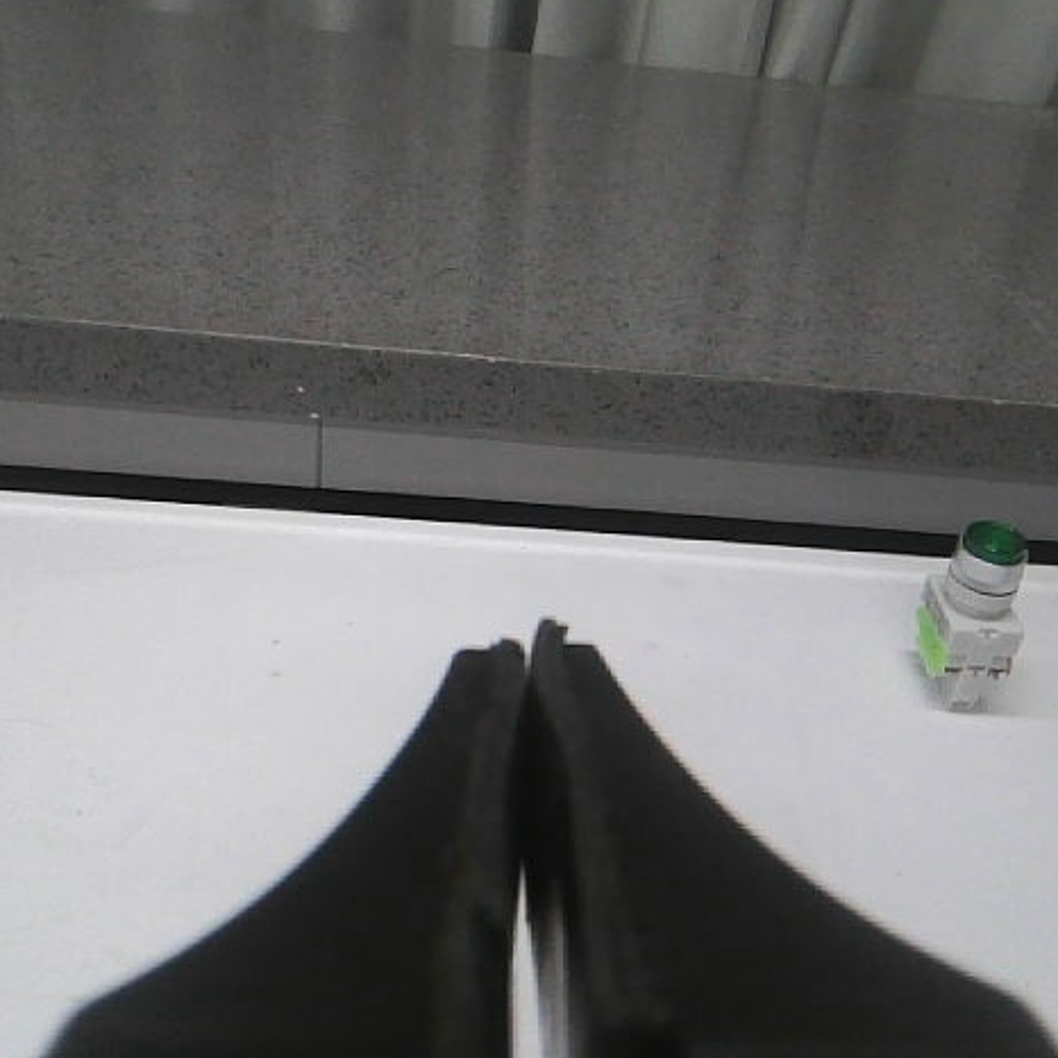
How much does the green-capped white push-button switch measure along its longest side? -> 8.4 centimetres.
